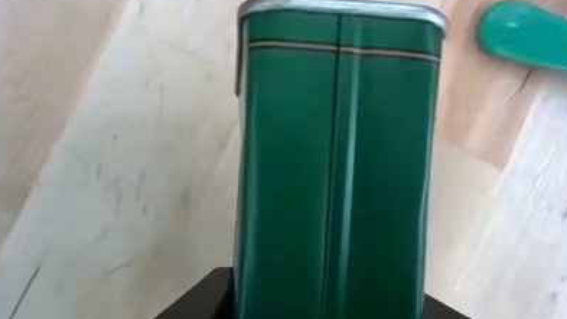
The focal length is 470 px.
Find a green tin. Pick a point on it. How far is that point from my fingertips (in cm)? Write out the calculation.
Where the fingertips would meet: pixel (305, 294), depth: about 10.9 cm
Green tin: pixel (339, 57), depth: about 6.8 cm
Forward = object depth - fingertip depth = 6.8 - 10.9 = -4.1 cm
Right of the fingertips: about 0.1 cm
Down from the fingertips: about -4.1 cm
Distance = sqrt(forward^2 + right^2 + down^2) = sqrt((-4.1)^2 + 0.1^2 + (-4.1)^2) = 5.8 cm
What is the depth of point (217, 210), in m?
0.146
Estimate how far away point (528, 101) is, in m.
0.159
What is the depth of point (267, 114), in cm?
6.9
